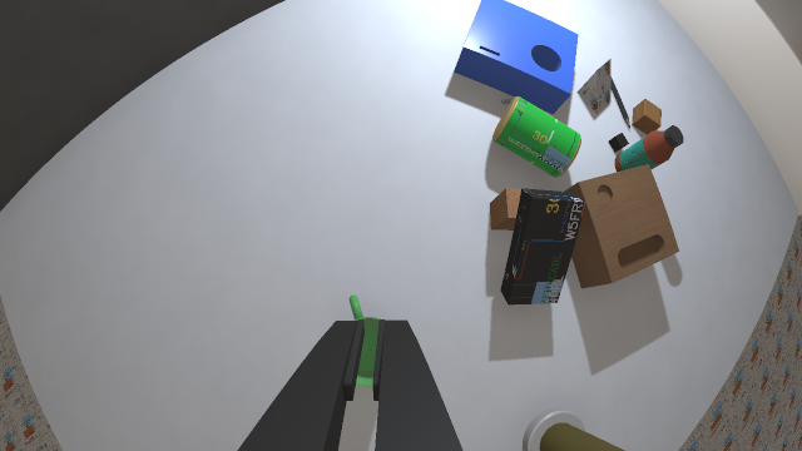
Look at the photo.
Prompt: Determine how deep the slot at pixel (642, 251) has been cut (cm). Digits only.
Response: 1.5

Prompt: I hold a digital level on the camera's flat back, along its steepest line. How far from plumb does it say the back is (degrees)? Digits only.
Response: 75

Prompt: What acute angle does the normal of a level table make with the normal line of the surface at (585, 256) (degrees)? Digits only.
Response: 90

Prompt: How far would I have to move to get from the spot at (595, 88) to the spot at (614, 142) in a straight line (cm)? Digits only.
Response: 9.4

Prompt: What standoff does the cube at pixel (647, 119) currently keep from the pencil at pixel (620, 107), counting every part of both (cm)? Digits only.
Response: 0.9

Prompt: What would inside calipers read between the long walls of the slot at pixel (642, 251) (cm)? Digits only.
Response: 2.9

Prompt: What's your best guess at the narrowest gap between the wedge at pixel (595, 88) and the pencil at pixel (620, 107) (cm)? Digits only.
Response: 1.2

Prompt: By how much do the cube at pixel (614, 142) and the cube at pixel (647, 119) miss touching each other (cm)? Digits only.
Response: 5.8

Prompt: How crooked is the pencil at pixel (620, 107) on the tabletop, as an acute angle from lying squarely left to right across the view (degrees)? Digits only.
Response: 80

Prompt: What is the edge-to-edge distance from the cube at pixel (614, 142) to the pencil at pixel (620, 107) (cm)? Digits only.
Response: 4.3

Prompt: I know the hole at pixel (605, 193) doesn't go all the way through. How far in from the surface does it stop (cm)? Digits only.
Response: 0.6

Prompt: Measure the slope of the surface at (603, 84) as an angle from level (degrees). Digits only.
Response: 53

